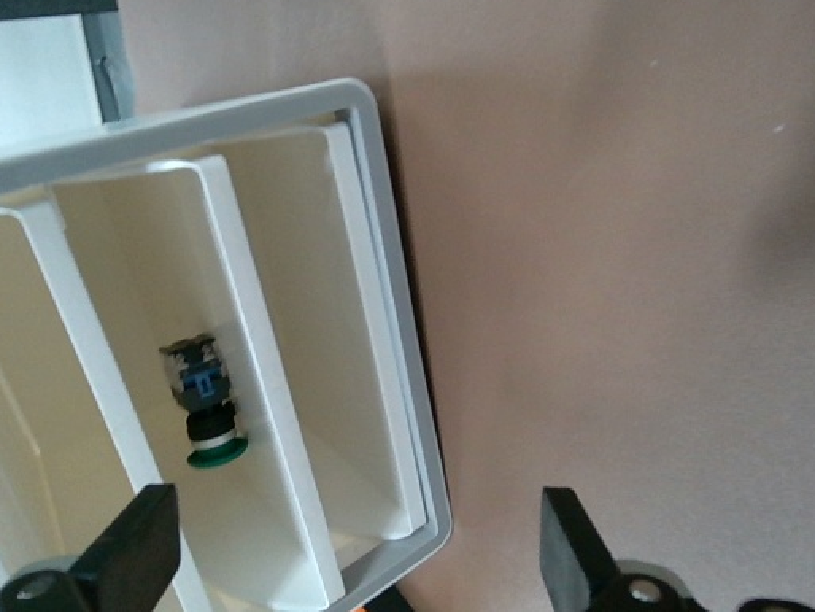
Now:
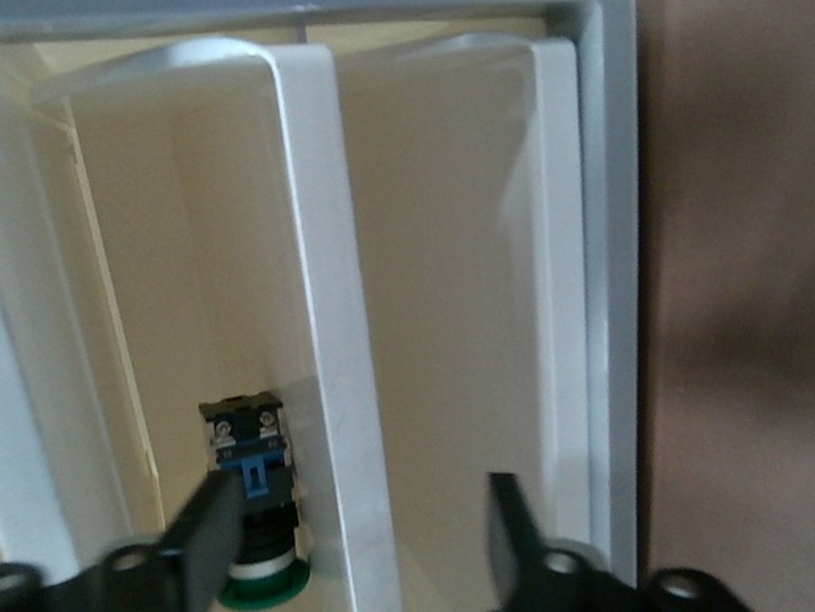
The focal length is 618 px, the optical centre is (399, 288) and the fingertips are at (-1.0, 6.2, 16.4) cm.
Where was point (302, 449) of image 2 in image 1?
[232, 365]
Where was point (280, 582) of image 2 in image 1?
[229, 448]
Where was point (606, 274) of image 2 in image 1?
[382, 240]
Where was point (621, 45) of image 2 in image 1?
[371, 125]
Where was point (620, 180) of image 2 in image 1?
[382, 193]
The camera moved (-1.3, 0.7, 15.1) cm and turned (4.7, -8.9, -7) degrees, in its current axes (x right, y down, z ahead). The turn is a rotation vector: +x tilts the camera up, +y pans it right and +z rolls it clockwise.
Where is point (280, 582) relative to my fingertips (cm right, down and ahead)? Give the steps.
Match in image 1: (229, 448)
Lens distortion: small
With the camera's turn undone = (229, 448) rotated by (-4.7, 8.9, 7) degrees = (305, 481)
Parallax in y = 481 − 582 = -101 px
Pixels from centre = 481 − 288 = 193 px
Depth = (focal length × move down − pixels from centre × move ahead) / parallax = (618 × 0.7 − 193 × 15.1) / (-101) = (432.6 − 2914.3) / (-101) = -2481.7 / (-101) = 24.6 cm
Right of the camera = (x − centre x) × depth / focal length = (280 − 399) × 24.6 / 618 = -4.7 cm
Down from the camera = (y − centre y) × depth / focal length = (582 − 288) × 24.6 / 618 = 11.7 cm
From the fingertips = (right, down, depth) − fingertips = (-4.7, 11.7, 24.6) − (-1.0, 6.2, 16.4) = (-3.7, 5.5, 8.2) cm
Between the fingers? no
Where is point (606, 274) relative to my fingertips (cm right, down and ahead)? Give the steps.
Match in image 1: (382, 240)
Lens distortion: small
With the camera's turn undone = (382, 240) rotated by (-4.7, 8.9, 7) degrees = (481, 295)
Parallax in x = 481 − 606 = -125 px
Pixels from centre = 481 − 399 = 82 px
Depth = (focal length × move right − pixels from centre × move ahead) / parallax = (618 × (-1.3) − 82 × 15.1) / (-125) = (-803.4 − 1238.2) / (-125) = -2041.6 / (-125) = 16.3 cm
Right of the camera = (x − centre x) × depth / focal length = (606 − 399) × 16.3 / 618 = 5.5 cm
Down from the camera = (y − centre y) × depth / focal length = (274 − 288) × 16.3 / 618 = -0.4 cm
From the fingertips = (right, down, depth) − fingertips = (5.5, -0.4, 16.3) − (-1.0, 6.2, 16.4) = (6.5, -6.6, -0.1) cm
Between the fingers? no
